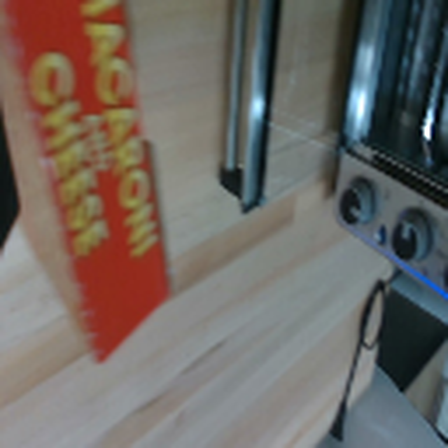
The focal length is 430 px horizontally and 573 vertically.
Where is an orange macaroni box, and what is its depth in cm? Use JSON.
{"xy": [71, 57], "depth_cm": 13.4}
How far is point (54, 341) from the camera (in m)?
0.340
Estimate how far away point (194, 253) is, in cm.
41.5
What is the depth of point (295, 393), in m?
0.651
